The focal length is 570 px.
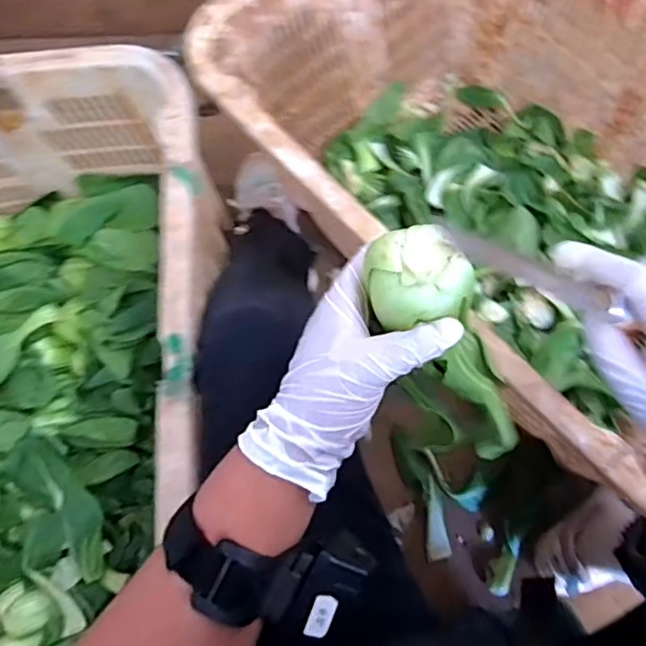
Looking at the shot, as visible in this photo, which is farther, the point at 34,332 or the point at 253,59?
the point at 34,332

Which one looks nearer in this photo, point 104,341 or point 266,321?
point 266,321

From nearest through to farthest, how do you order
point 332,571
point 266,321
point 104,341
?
point 332,571 → point 266,321 → point 104,341

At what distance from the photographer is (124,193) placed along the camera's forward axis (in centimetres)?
76.5

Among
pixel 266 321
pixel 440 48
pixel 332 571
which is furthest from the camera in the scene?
pixel 440 48

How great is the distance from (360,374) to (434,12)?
0.72 m

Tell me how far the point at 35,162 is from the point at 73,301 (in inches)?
7.21

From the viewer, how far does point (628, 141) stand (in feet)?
2.44

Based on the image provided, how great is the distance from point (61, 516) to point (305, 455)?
550mm

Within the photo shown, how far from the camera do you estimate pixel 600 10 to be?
24.74 inches

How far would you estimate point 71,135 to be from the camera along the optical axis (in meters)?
0.71

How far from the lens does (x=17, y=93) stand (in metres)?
0.63

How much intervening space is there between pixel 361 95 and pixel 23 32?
0.64 metres

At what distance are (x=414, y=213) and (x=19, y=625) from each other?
669 mm

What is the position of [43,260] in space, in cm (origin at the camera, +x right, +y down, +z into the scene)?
(-38.1, -9.8, 86.7)

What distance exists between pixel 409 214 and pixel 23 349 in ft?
1.74

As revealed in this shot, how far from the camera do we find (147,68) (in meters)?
0.58

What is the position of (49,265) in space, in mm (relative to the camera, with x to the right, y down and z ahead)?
(-373, -90, 868)

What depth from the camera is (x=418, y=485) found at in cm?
77.1

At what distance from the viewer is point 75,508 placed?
75.7 cm

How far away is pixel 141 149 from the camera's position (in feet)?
2.38

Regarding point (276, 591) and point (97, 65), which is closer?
point (276, 591)

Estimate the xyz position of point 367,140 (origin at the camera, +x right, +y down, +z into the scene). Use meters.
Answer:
(0.074, -0.293, 0.875)
